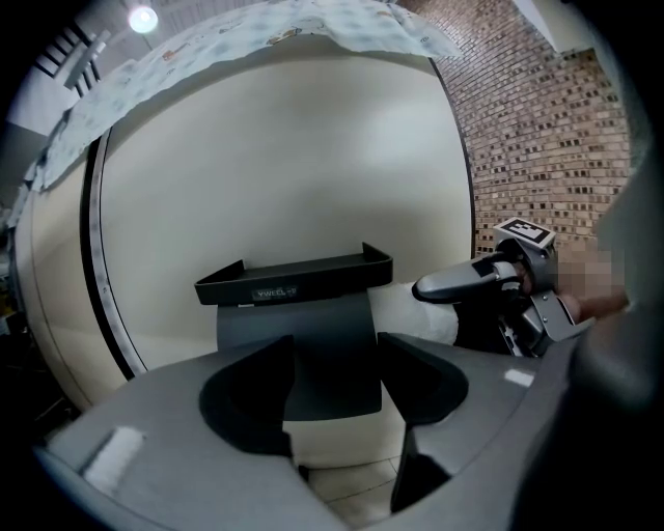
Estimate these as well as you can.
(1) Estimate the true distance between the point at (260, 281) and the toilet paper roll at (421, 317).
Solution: About 136 mm.
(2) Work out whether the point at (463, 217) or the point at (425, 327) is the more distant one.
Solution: It's the point at (463, 217).
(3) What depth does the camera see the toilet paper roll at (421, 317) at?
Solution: Its depth is about 121 mm.
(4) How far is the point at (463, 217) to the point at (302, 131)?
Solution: It comes to 296 mm.
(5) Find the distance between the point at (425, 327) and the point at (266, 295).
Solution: Best guess: 136 mm.
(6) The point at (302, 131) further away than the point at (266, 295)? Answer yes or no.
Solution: yes
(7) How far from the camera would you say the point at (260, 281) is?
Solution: The camera is 112 mm from the point at (260, 281).
